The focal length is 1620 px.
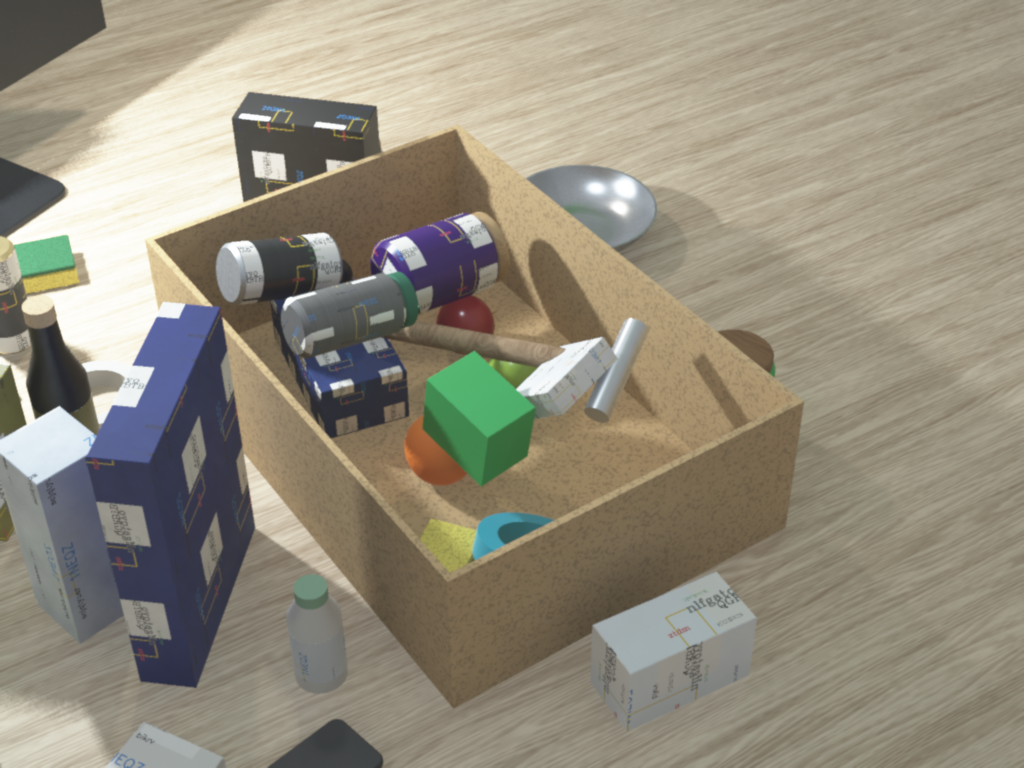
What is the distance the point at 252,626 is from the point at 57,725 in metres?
0.199

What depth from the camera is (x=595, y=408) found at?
5.211 ft

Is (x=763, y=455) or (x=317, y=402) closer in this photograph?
(x=763, y=455)

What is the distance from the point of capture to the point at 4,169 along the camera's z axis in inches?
84.00

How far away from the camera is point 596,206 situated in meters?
2.065

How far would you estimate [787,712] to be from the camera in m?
1.469

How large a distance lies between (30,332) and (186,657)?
355 mm

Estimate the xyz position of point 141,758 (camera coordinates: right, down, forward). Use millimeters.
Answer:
(-319, 323, 1400)

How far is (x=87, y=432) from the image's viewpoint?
4.747 ft

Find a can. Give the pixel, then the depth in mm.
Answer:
(277,268), 1713 mm

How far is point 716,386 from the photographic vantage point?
64.52 inches

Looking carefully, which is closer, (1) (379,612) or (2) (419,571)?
(2) (419,571)

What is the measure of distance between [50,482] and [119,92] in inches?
40.67

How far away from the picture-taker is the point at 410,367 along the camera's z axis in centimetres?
183.4

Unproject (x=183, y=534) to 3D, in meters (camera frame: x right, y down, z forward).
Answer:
(-0.286, 0.131, 1.413)

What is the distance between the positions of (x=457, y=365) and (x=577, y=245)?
0.821 ft

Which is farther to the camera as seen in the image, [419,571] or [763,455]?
[763,455]

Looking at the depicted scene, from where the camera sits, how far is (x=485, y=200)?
6.261ft

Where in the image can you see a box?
(567, 377)
